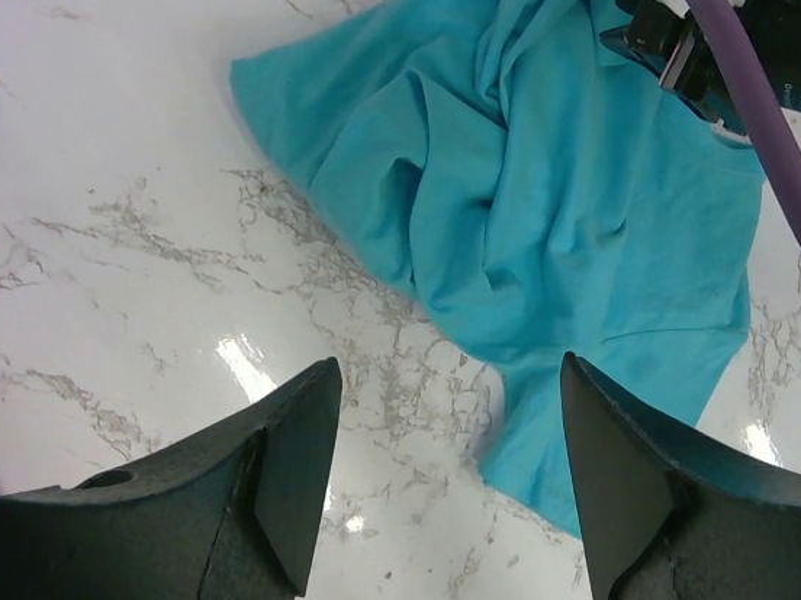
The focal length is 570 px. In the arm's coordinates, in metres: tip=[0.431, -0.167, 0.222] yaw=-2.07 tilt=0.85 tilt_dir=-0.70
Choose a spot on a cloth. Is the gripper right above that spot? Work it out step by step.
Cloth: at (501, 167)
Going straight down, the gripper lands at: (374, 312)
Offset right in the picture ≈ 0.069 m
Offset up in the picture ≈ 0.086 m
Picture right, in the arm's axes = (cos(yaw), sin(yaw)) = (cos(-2.07), sin(-2.07)) = (-0.479, -0.878)
Picture up, in the arm's axes = (-sin(yaw), cos(yaw)) = (0.878, -0.479)
Move = offset right × picture right + offset up × picture up = 0.069 × (-0.479, -0.878) + 0.086 × (0.878, -0.479) = (0.042, -0.102) m
Goal = tip + move = (0.431, -0.167) + (0.042, -0.102) = (0.473, -0.269) m
Length of the move = √(0.042² + (-0.102)²) = 0.110 m
Lined up (within 0.02 m)? 0.110 ≥ 0.02, so no
